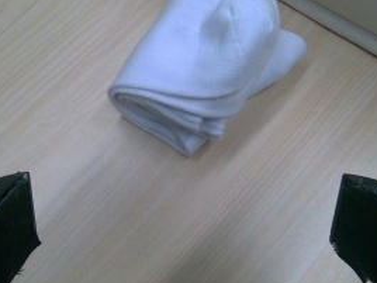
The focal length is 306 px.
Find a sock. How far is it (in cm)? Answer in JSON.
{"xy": [208, 68], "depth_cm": 14.8}
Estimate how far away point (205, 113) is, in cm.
15.1
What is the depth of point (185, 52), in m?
0.153
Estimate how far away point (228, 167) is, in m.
0.175
